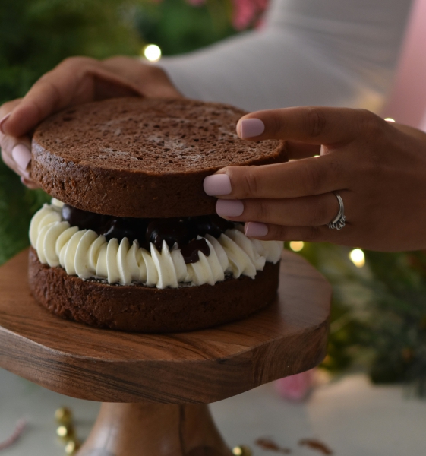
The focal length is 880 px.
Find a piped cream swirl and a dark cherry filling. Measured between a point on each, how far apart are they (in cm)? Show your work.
Piped cream swirl: pixel (139, 260), depth: about 52.4 cm
Dark cherry filling: pixel (153, 230), depth: about 52.5 cm
Offset in the image plane: about 2.0 cm
Depth offset = 52.5 - 52.4 = 0.1 cm
Total distance = sqrt(offset in the image plane^2 + depth offset^2) = sqrt(2.0^2 + 0.1^2) = 2.0 cm
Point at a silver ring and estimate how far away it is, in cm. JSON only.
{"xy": [339, 215], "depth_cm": 50.5}
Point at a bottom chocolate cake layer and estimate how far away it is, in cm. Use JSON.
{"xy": [149, 301], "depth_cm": 52.0}
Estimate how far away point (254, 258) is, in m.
0.543
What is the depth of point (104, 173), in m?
0.499
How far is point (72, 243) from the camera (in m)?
0.533
